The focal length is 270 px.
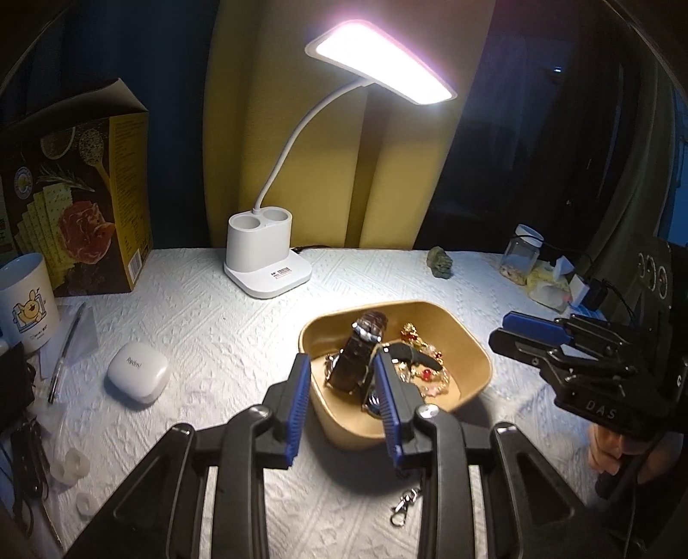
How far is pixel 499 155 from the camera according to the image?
48.7cm

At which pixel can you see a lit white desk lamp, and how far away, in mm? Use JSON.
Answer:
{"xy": [266, 253], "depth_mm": 324}

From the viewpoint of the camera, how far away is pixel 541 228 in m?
0.568

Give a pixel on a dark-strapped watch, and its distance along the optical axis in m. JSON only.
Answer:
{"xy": [350, 365], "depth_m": 0.198}

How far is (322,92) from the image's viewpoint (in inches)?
10.08

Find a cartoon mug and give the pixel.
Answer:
(26,296)

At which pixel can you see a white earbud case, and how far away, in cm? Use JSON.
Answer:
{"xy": [137, 371], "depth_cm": 16.5}

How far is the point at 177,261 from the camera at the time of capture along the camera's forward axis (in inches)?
12.78

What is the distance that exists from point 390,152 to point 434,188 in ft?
0.316

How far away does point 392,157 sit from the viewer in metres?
0.353

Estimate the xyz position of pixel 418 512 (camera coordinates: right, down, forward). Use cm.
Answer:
(6.0, 16.9, 14.5)

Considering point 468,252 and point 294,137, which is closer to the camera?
point 294,137

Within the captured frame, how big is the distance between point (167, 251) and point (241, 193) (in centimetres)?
14.6

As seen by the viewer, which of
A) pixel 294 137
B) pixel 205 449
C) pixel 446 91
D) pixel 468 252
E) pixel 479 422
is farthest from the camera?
pixel 468 252

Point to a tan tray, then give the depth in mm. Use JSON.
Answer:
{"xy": [468, 344], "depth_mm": 240}

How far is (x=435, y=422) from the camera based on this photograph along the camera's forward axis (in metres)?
0.067

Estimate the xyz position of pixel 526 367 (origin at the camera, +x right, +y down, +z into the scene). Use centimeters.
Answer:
(25.6, 10.2, 28.8)

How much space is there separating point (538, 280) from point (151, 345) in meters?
0.626

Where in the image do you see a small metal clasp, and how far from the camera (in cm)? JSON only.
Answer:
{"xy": [404, 510], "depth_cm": 14.7}

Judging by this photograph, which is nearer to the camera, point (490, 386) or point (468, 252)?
point (490, 386)

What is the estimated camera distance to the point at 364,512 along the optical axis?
143 mm

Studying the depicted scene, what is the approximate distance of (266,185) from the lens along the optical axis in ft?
0.960

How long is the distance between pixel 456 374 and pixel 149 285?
37.8 cm
